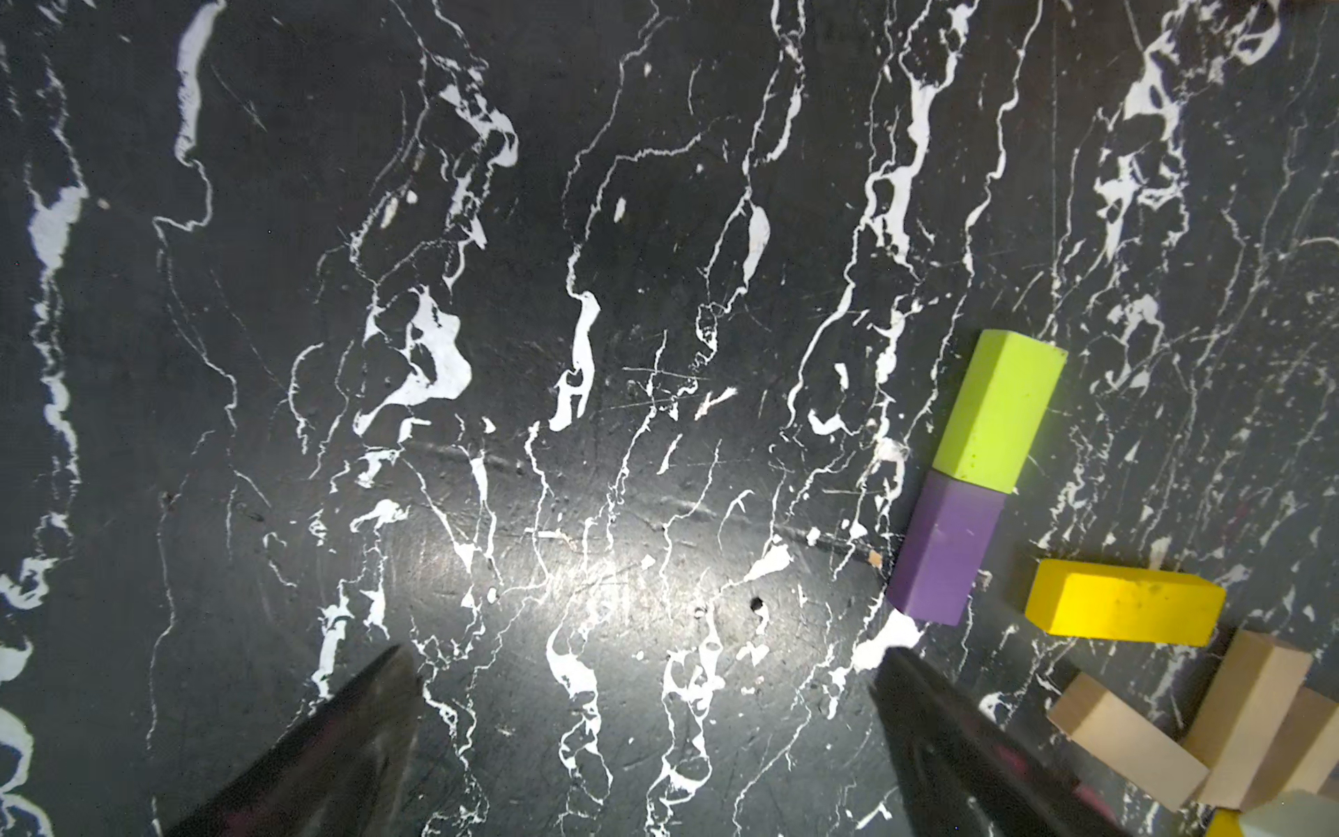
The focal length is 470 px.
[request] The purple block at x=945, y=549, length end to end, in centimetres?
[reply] 6.1 centimetres.
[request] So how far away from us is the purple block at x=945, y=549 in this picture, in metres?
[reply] 0.203 metres.
